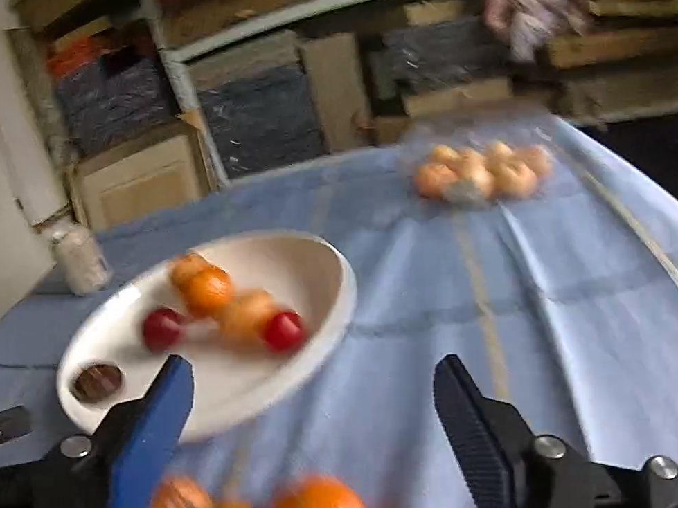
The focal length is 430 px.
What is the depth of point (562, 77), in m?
1.03
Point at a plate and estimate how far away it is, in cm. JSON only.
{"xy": [239, 381], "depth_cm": 28.5}
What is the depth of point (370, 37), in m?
1.26
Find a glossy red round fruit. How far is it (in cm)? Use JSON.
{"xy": [163, 329], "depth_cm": 34.0}
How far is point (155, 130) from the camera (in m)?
1.41
